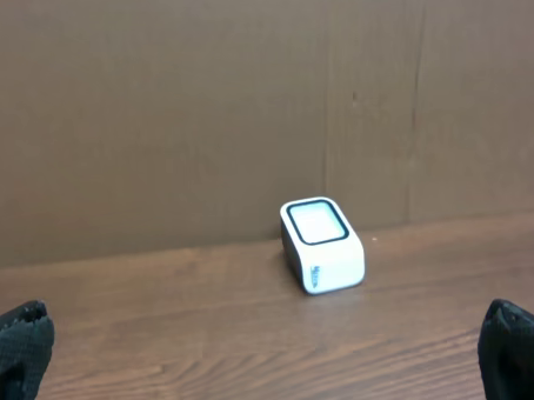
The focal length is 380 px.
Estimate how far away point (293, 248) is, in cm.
52.6
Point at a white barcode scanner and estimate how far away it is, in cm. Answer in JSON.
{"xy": [325, 253], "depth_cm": 50.4}
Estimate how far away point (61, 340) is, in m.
0.47
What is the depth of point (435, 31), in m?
0.56
